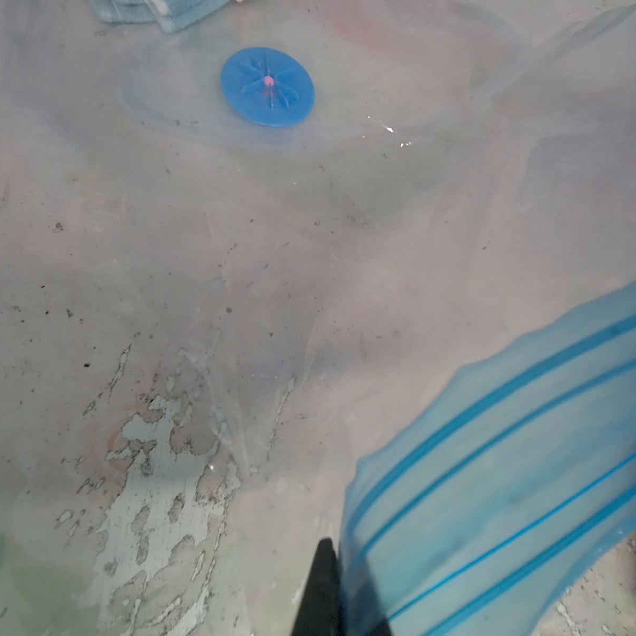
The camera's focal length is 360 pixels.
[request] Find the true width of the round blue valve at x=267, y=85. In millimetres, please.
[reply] 56
